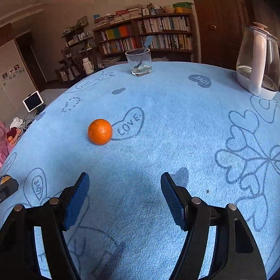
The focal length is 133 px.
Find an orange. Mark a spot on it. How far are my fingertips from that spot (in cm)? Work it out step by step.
Where the fingertips would meet: at (125, 177), depth: about 12.9 cm
Orange: at (100, 132), depth: about 19.0 cm
Forward = object depth - fingertip depth = 19.0 - 12.9 = 6.1 cm
Right of the fingertips: about -3.6 cm
Down from the fingertips: about -5.0 cm
Straight-line distance = sqrt(forward^2 + right^2 + down^2) = sqrt(6.1^2 + (-3.6)^2 + (-5.0)^2) = 8.7 cm
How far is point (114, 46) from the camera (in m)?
1.83
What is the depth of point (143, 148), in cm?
18.5
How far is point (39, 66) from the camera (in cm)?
359.7
